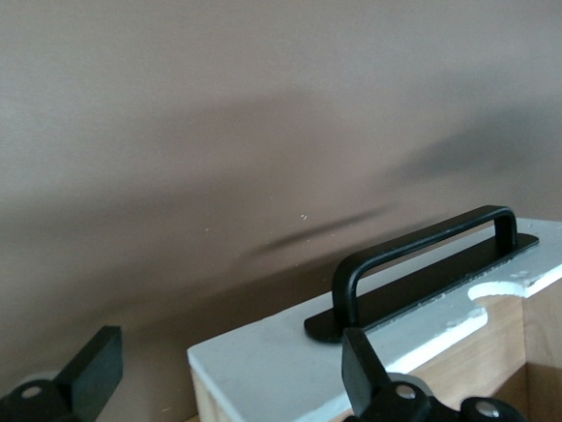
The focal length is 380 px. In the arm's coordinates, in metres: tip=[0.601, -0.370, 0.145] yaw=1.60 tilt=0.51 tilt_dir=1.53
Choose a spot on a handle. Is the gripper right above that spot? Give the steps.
Handle: pixel (363, 261)
Where the gripper would land: (149, 253)
Offset right in the image: about 0.087 m
Offset up in the image: about 0.015 m (measured in the arm's xy plane; from this camera angle, the point appears below the landing spot)
Image right, in the arm's axes = (cos(yaw), sin(yaw)) = (cos(1.60), sin(1.60)) = (-0.029, 1.000)
Image up, in the arm's axes = (-sin(yaw), cos(yaw)) = (-1.000, -0.029)
Move = offset right * image right + offset up * image up = 0.087 * (-0.029, 1.000) + 0.015 * (-1.000, -0.029) = (-0.018, 0.087) m
Goal = tip + move = (0.601, -0.370) + (-0.018, 0.087) = (0.583, -0.283) m
Length of the move = sqrt((-0.018)^2 + 0.087^2) = 0.089 m
Lined up (within 0.02 m)? 0.089 >= 0.02, so no
